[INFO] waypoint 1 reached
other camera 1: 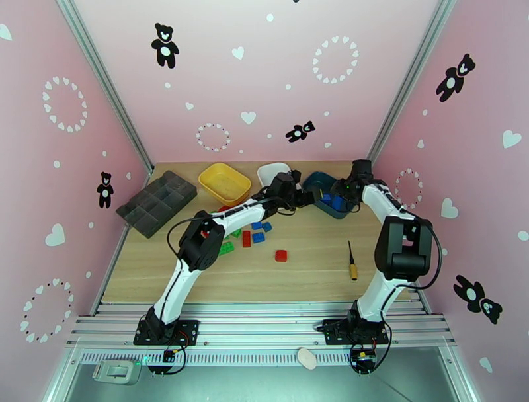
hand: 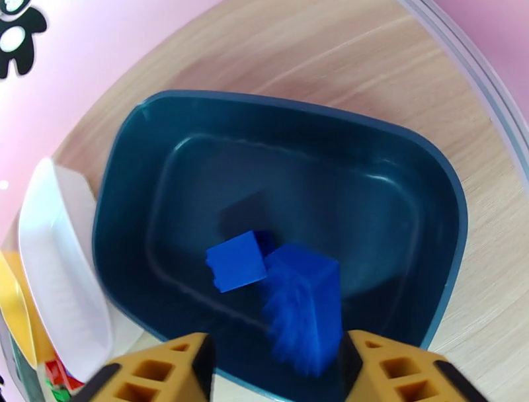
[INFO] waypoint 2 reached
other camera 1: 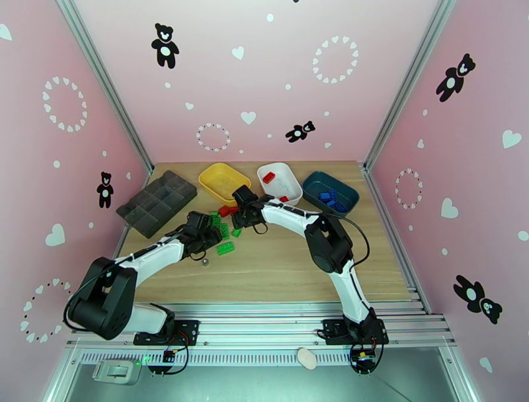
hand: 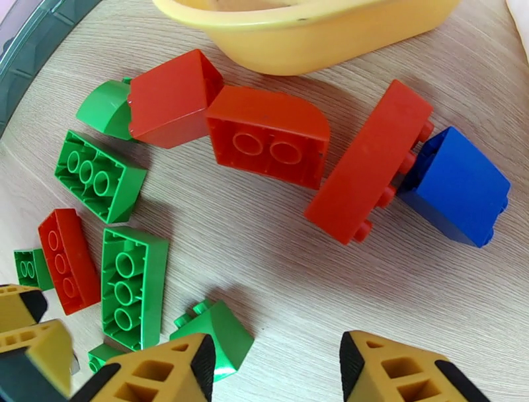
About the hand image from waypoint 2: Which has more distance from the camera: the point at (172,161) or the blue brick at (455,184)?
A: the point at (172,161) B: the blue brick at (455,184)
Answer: A: the point at (172,161)
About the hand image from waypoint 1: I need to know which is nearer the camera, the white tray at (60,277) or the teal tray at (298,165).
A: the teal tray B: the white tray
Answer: A: the teal tray
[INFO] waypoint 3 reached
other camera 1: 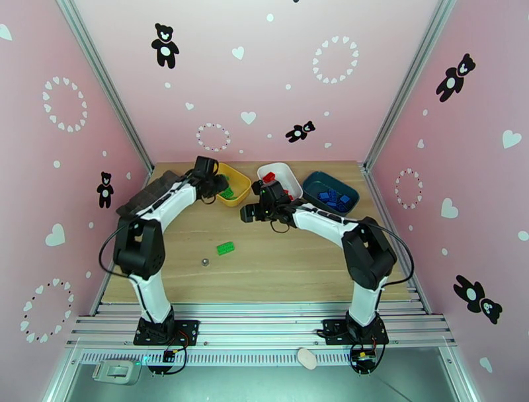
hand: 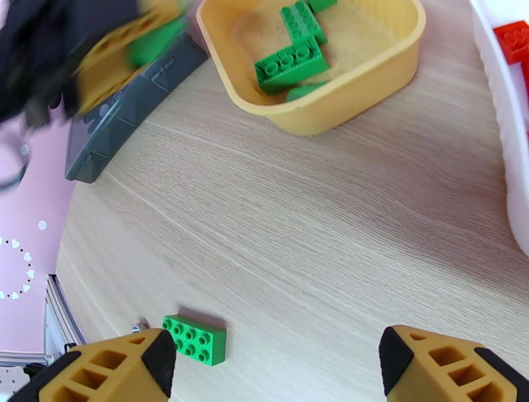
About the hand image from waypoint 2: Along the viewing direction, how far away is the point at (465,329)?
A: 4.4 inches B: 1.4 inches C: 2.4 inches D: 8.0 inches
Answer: A: 4.4 inches
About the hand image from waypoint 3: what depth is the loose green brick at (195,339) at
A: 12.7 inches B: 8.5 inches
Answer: B: 8.5 inches
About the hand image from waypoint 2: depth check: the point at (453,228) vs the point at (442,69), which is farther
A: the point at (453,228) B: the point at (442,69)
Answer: B: the point at (442,69)
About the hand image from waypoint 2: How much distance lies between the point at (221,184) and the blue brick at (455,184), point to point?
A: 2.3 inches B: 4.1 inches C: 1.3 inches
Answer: B: 4.1 inches
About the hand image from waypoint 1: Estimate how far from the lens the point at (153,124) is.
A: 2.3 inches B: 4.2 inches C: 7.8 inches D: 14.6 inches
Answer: C: 7.8 inches
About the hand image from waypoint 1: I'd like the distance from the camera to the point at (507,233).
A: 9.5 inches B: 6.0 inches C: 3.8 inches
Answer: B: 6.0 inches
